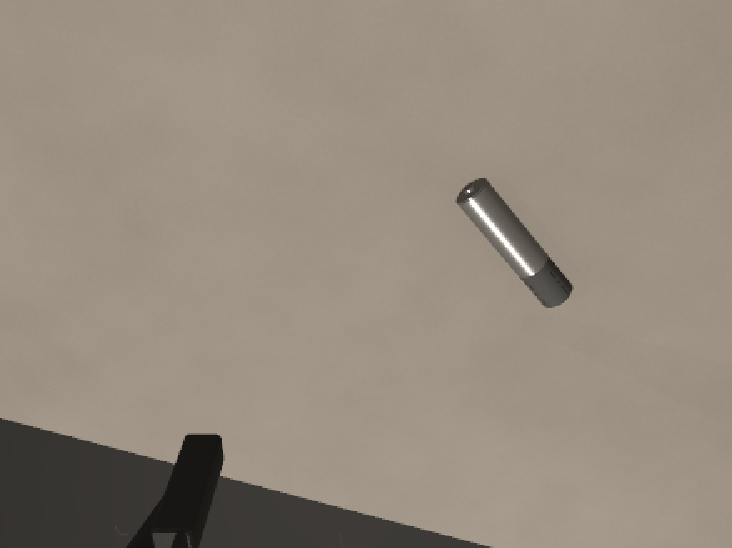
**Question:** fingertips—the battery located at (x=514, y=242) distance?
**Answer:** My estimate: 7.6 centimeters.

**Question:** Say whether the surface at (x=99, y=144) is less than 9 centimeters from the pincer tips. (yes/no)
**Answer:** no

